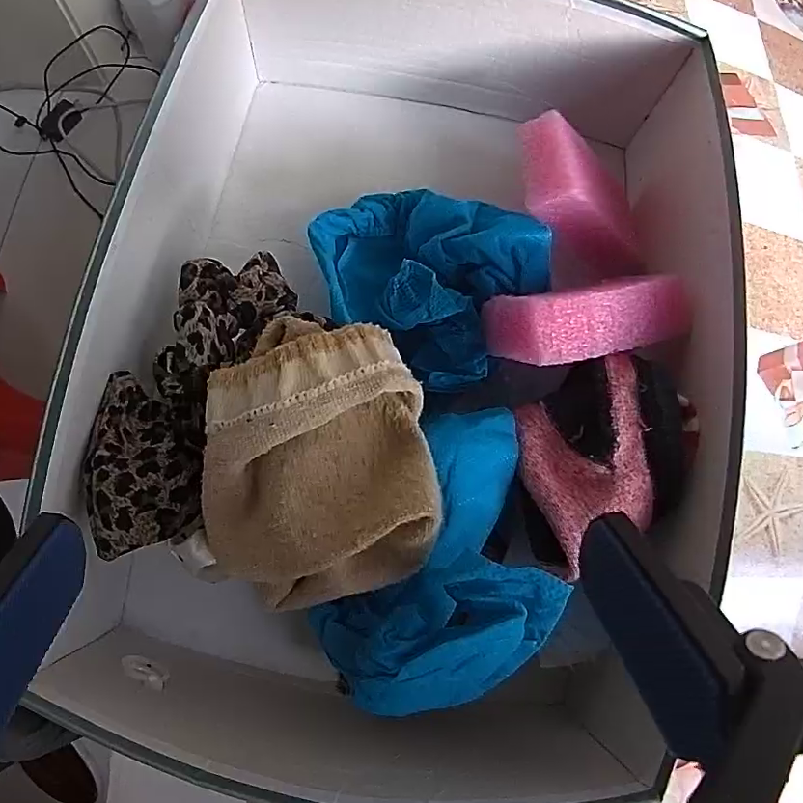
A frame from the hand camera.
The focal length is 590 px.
The tan sock has a width of 0.06 metres.
The red stool at <5, 416> and the white box at <332, 71> sit about 0.55 metres from each other.
In the comparison between the leopard-print cloth and the tan sock, the closer to the camera is the tan sock.
